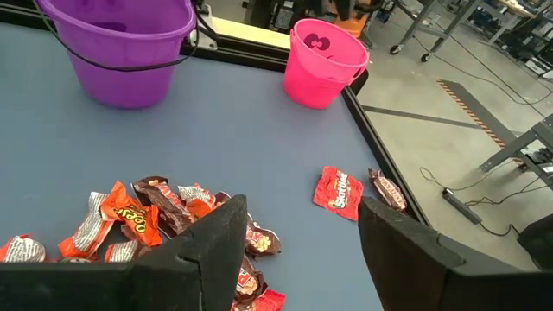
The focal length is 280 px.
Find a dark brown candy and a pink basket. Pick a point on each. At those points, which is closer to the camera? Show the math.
Dark brown candy: at (389, 191), depth ≈ 44.2 cm
Pink basket: at (314, 93), depth ≈ 51.8 cm
Compare the depths: 44.2 < 51.8
Closer to the camera: dark brown candy
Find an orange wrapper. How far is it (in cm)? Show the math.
Position in the image: (122, 207)
Opposite edges: (107, 197), (158, 231)
Span in the image = √((158 - 107)² + (231 - 197)²) = 61 px
True span ≈ 5.9 cm
Distance = focal length × true span / span in the image = 280 × 5.9 / 61 = 27.1 cm
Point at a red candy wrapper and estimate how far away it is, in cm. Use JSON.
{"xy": [339, 191], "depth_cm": 42.0}
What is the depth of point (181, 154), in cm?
37.5
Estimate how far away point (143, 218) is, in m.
0.274
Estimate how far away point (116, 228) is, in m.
0.282
